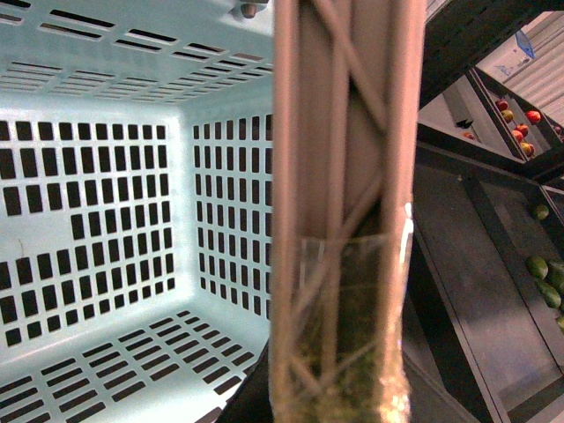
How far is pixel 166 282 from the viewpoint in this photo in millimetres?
361

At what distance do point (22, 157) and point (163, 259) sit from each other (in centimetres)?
15.0

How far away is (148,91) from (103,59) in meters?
0.082

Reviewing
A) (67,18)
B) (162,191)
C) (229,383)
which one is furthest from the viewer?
(162,191)

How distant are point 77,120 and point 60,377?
198mm

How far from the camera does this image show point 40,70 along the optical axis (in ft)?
0.639

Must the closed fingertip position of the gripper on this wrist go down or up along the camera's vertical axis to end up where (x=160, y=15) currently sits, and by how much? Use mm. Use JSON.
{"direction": "up", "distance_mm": 100}

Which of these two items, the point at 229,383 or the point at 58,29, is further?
the point at 229,383

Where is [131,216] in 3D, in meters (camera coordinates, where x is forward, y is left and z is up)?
(0.327, 0.140, 0.000)

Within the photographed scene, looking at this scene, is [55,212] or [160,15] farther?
[55,212]

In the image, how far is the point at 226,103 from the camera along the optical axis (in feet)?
0.965

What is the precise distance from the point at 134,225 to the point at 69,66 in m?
0.165

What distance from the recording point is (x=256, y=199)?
0.968ft

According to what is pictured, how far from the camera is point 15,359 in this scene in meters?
0.272

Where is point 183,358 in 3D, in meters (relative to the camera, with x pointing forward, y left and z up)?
(0.283, 0.079, -0.115)

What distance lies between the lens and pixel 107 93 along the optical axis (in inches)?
10.50

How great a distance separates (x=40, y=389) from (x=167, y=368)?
8.6 cm

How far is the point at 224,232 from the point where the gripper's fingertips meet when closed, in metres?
0.239

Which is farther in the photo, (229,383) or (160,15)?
(229,383)

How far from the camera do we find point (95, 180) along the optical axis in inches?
11.76

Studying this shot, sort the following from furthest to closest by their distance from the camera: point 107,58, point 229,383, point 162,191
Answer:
point 162,191, point 229,383, point 107,58

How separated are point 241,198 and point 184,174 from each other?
0.081 metres

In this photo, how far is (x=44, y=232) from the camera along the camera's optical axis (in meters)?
0.277

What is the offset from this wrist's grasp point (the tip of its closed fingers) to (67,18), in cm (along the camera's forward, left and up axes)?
(3.5, 9.4, 9.6)

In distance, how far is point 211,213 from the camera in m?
0.341

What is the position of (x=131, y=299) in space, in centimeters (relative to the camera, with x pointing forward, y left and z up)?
(33.5, 14.4, -8.0)
